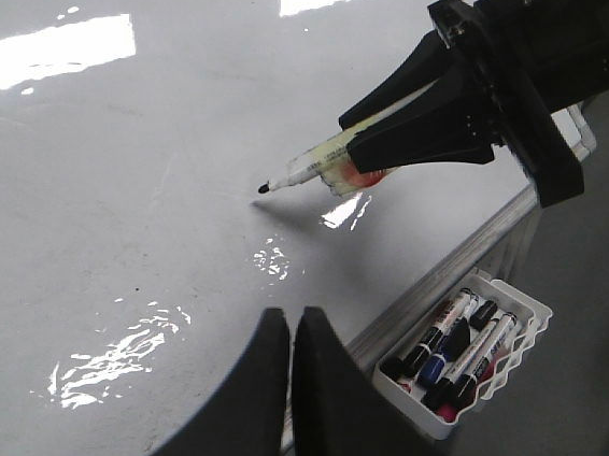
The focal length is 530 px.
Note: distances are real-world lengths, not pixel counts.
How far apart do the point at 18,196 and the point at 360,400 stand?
8.82 inches

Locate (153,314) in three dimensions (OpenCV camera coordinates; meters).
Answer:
(-0.077, 0.044, 0.272)

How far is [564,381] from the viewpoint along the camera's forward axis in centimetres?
135.3

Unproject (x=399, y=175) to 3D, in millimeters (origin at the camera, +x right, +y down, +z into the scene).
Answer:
(74, -41, 412)

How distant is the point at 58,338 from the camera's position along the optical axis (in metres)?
0.244

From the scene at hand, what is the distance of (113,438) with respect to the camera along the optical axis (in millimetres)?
249

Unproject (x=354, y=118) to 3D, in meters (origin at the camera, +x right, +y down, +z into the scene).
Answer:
(0.028, -0.061, 0.293)

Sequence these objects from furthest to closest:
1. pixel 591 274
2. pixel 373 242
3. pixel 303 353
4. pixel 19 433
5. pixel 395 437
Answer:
pixel 591 274 > pixel 373 242 > pixel 19 433 > pixel 303 353 > pixel 395 437

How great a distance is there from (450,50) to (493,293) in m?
0.406

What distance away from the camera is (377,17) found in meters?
0.441

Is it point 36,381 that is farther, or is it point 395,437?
point 36,381

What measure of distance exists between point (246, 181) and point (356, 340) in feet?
0.407

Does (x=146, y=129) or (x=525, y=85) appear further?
(x=146, y=129)

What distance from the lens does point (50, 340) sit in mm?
242

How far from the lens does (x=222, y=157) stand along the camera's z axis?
319mm

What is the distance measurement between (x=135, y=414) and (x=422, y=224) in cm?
25.0

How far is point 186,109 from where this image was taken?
312mm

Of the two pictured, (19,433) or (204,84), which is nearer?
(19,433)

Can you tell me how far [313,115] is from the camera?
373 millimetres

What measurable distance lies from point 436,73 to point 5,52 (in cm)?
21.9

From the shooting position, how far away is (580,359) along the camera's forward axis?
1.403 meters

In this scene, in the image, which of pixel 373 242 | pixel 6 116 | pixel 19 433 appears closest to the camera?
pixel 19 433

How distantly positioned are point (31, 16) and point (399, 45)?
0.291 metres
